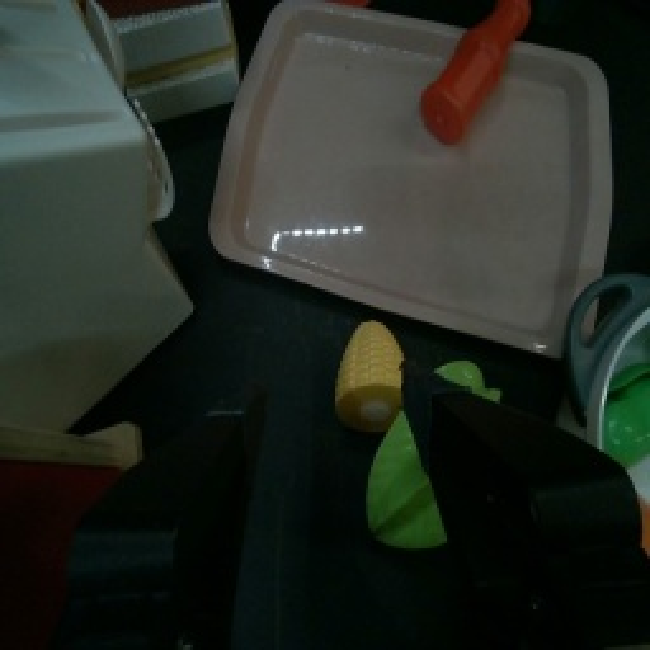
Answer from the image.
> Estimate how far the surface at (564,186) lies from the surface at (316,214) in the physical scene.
The Euclidean distance from the surface at (316,214) to the surface at (564,186) measures 146 millimetres.
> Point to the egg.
No egg in view, so I can't say.
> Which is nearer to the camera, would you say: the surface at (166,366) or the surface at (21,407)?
For the surface at (166,366) versus the surface at (21,407), closer to the camera is the surface at (21,407).
